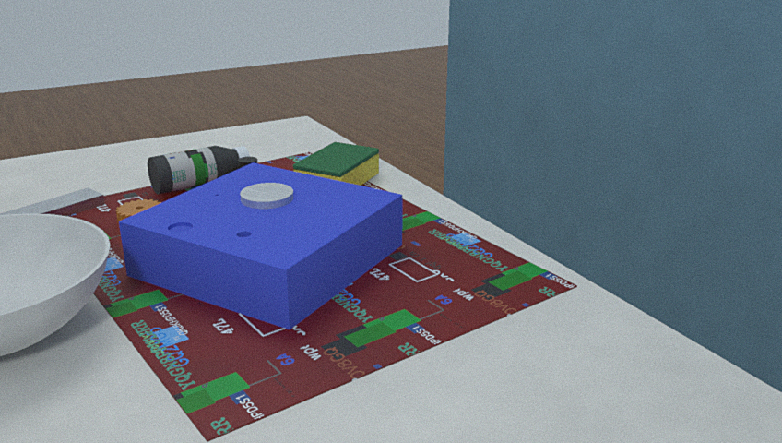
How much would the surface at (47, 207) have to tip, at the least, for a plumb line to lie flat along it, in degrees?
88
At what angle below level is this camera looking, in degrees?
23
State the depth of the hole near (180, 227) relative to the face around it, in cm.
0.3
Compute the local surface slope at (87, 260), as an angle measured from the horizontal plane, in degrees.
55
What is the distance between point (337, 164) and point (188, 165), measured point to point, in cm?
17.2
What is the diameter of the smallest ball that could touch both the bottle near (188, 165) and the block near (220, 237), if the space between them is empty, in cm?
8.6
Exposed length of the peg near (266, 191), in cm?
0.7
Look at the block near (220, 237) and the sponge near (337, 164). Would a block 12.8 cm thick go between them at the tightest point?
No.
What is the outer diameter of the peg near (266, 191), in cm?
5.0
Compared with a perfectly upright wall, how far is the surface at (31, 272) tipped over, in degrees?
47
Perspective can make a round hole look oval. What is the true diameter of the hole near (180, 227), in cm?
2.1
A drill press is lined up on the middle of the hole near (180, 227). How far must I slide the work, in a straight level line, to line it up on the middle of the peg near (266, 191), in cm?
9.4
